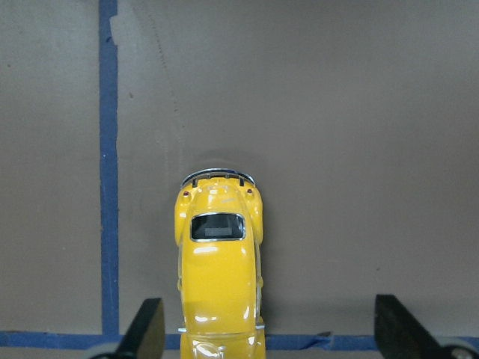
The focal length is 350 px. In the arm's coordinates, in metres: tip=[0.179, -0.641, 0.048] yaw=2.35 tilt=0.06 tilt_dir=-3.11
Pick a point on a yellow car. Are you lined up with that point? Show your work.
Yellow car: at (218, 209)
Going straight down, the gripper lands at: (262, 289)
Error right in the image ≈ -0.022 m
Error up in the image ≈ 0.043 m
Image right, in the arm's axes = (cos(yaw), sin(yaw)) = (cos(2.35), sin(2.35)) = (-0.703, 0.711)
Image up, in the arm's axes = (-sin(yaw), cos(yaw)) = (-0.711, -0.703)
Move = error right * image right + error up * image up = -0.022 * (-0.703, 0.711) + 0.043 * (-0.711, -0.703) = (-0.015, -0.046) m
Target = tip + move = (0.179, -0.641) + (-0.015, -0.046) = (0.164, -0.687) m
Length of the move = sqrt((-0.015)^2 + (-0.046)^2) = 0.048 m
Lined up (within 0.02 m)? 0.048 >= 0.02, so no
